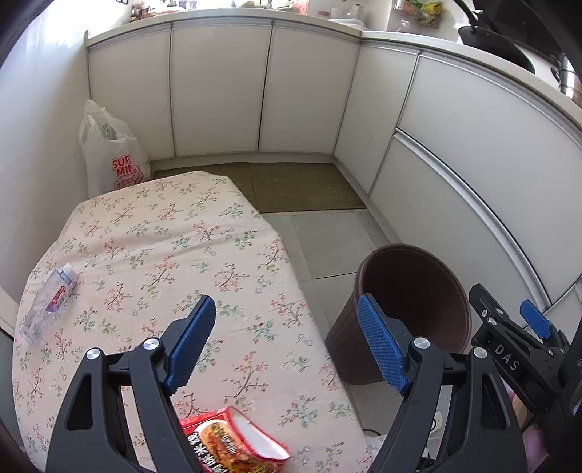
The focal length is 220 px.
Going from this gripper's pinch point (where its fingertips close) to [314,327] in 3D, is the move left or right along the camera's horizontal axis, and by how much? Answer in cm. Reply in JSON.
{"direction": "right", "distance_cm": 4.1}

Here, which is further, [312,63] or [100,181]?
[312,63]

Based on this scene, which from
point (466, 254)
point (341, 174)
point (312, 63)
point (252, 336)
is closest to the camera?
point (252, 336)

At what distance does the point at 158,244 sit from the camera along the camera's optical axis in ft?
1.207

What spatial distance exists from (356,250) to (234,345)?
2.039 ft

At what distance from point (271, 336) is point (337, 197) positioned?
0.818 metres

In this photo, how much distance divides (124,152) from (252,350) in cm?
85.7

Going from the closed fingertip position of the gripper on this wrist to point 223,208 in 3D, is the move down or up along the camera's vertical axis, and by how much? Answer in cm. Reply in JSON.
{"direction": "up", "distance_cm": 10.3}

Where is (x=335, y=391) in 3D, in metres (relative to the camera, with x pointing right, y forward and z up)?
(0.065, 0.244, -0.200)

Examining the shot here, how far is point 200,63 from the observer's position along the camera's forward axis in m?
0.633

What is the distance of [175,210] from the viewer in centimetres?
43.8

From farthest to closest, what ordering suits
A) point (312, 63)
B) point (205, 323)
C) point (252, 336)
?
1. point (312, 63)
2. point (252, 336)
3. point (205, 323)

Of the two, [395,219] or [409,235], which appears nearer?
[409,235]

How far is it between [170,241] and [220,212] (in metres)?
0.121

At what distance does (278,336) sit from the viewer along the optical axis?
0.961 ft

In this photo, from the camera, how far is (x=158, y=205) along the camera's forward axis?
44.0 centimetres

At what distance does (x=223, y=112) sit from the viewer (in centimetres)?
83.2

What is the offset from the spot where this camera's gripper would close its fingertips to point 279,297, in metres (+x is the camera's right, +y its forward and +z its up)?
(-0.010, 0.205, -0.052)

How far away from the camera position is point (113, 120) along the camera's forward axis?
60.1cm

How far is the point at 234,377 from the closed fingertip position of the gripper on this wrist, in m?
0.193

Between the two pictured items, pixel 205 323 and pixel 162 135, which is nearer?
pixel 205 323

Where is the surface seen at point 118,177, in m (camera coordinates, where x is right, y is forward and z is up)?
(-0.671, 0.683, 0.254)

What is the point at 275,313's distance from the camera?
1.040 feet

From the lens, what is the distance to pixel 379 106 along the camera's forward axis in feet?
2.317

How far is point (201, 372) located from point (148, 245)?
0.251 metres

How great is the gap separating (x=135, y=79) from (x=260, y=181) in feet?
2.491

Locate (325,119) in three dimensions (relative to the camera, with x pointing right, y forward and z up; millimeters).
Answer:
(186, 967, 586)
